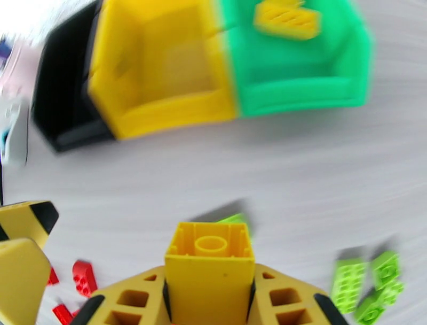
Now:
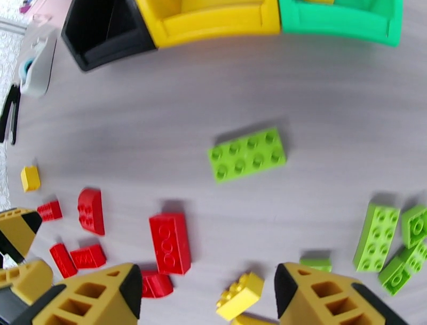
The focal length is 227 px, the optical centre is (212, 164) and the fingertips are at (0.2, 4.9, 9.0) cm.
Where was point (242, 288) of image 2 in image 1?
out of view
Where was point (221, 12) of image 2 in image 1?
[174, 105]
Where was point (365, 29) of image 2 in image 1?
[325, 97]
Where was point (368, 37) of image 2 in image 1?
[329, 104]
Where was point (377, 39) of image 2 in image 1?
[339, 104]
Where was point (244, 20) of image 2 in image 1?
[197, 111]
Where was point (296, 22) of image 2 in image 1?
[249, 107]
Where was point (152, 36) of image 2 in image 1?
[112, 130]
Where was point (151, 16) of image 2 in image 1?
[108, 111]
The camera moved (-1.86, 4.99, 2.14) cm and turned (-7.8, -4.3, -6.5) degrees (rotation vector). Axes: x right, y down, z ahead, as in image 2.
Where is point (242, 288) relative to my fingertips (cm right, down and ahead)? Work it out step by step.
Match in image 1: out of view, so can't triangulate
Depth by eye: about 18.2 cm
Right of the camera: about 2.8 cm
Down from the camera: about 11.3 cm
From the fingertips = (right, down, depth) - fingertips = (2.8, 11.3, 18.2) - (0.2, 4.9, 9.0) = (2.6, 6.4, 9.2) cm
If I closed now, would that point be between the fingertips? no
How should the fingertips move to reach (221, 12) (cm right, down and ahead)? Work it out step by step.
Match in image 1: (174, 105)
Lens distortion: too large to triangulate
Depth by eye: about 15.5 cm
Right of the camera: about 0.8 cm
Down from the camera: about -12.7 cm
From the fingertips = (right, down, depth) - fingertips = (0.8, -12.7, 15.5) - (0.2, 4.9, 9.0) = (0.6, -17.6, 6.5) cm
If I closed now, would that point be between the fingertips? no
